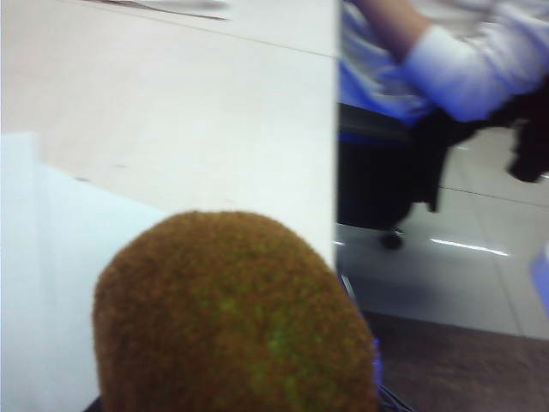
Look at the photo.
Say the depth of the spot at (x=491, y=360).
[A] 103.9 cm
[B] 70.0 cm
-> [A]
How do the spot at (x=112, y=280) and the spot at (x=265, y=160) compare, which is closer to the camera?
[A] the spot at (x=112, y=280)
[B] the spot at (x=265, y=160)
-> [A]
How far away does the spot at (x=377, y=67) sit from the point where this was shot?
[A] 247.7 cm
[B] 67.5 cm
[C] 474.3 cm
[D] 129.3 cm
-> [B]
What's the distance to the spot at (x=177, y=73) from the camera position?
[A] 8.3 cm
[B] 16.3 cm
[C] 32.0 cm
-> [C]
